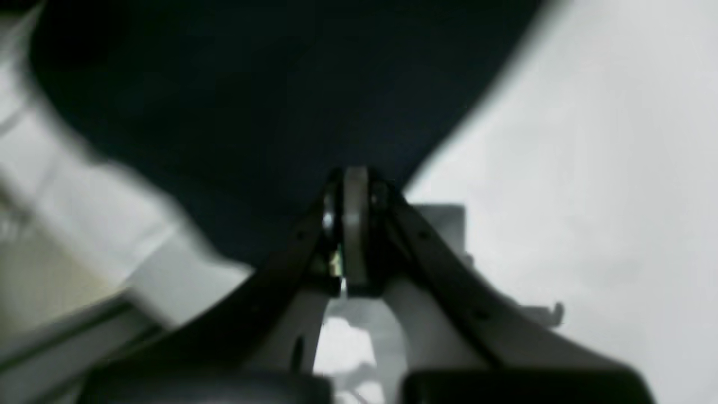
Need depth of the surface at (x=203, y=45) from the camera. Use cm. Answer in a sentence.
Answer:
In this image, the depth of the surface at (x=203, y=45) is roughly 19.0 centimetres.
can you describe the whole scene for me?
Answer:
a dark gripper reaches in from the bottom of the view, with its tips close to a large piece of very dark material. the material lies over a plain white surface, and there's a blurry, cluttered area off to the left. the whole shot is quite soft and out of focus.
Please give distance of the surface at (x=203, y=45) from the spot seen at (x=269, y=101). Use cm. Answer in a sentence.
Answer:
As the crow flies, the surface at (x=203, y=45) to the spot seen at (x=269, y=101) is 5.4 centimetres.
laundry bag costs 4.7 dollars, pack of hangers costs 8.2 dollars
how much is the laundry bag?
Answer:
the laundry bag costs 4.7 dollars.
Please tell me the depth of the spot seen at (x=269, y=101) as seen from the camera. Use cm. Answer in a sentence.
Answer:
The spot seen at (x=269, y=101) appears at a camera distance of 19.1 centimetres.
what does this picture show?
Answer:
a blurry close-up of a black gripper up against a large dark piece of what looks like cloth on a white surface.
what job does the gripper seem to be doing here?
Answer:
handling some dark fabric
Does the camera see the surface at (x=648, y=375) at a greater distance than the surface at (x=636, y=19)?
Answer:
Yes.
